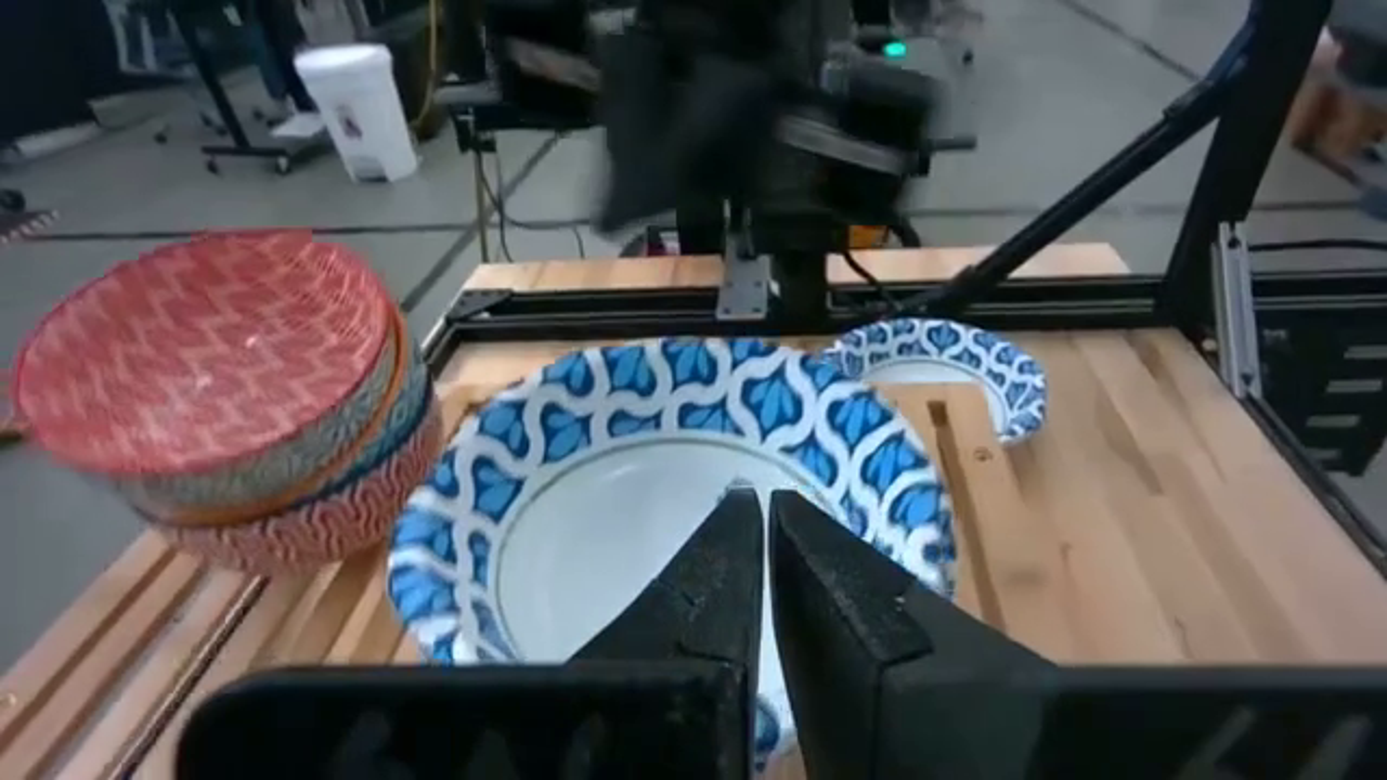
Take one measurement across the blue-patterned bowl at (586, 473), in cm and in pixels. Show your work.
Actual size ≈ 17.9 cm
Edges: (395, 536), (920, 444)
Size in the image = √((920 - 395)² + (536 - 444)²) = 533 px
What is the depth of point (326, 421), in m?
0.239
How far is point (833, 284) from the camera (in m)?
0.759
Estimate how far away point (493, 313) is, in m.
0.780
